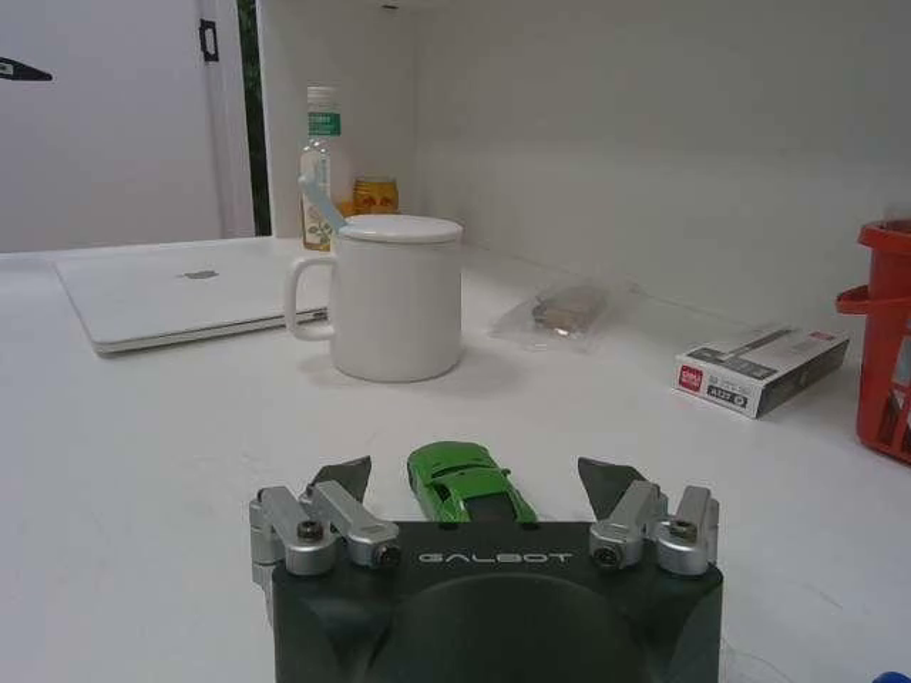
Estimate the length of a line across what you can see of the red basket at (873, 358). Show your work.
Actual span: about 11.9 cm
Endpoints: (873, 224), (873, 448)
Span in the image = 448 - 224 = 224 px
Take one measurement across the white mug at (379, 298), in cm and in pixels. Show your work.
Actual span: about 11.0 cm
Endpoints: (285, 298), (460, 298)
Span in the image = 460 - 285 = 175 px
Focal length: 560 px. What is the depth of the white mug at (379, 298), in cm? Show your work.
Depth = focal length * actual span / span in the image = 560 * 11.0 / 175 = 35.2 cm
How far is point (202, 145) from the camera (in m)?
2.07
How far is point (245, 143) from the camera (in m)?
2.13
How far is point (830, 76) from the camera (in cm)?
41.7
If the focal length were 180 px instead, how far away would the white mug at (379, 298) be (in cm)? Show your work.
Depth = focal length * actual span / span in the image = 180 * 11.0 / 175 = 11.3 cm
